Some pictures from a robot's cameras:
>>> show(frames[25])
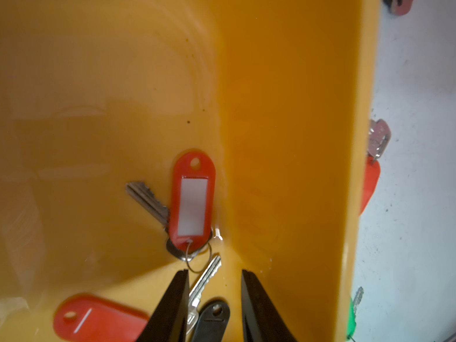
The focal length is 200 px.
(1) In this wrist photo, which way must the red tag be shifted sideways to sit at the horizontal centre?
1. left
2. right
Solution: 2. right
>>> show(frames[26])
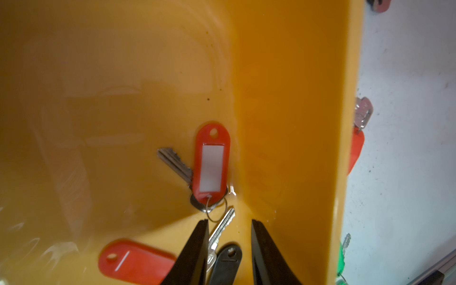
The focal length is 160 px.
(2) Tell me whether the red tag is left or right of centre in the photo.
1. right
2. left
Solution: 2. left
